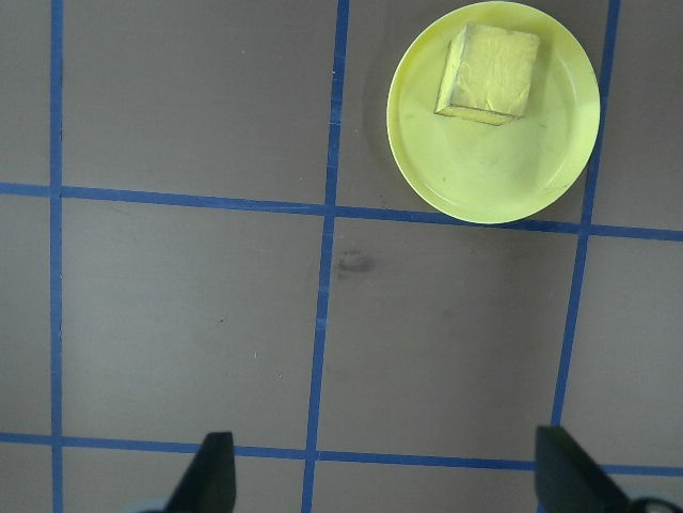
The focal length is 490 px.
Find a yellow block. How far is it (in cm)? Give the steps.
Position in the image: (489, 73)
Edges: (445, 66), (530, 83)
Span in pixels = √((530 - 445)² + (83 - 66)²) = 87 px
Actual span ≈ 6.9 cm
Distance from the camera = focal length · actual span / span in pixels = 490 · 6.9 / 87 = 38.9 cm
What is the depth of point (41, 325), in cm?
45.5
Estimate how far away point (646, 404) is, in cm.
48.7
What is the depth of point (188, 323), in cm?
45.9
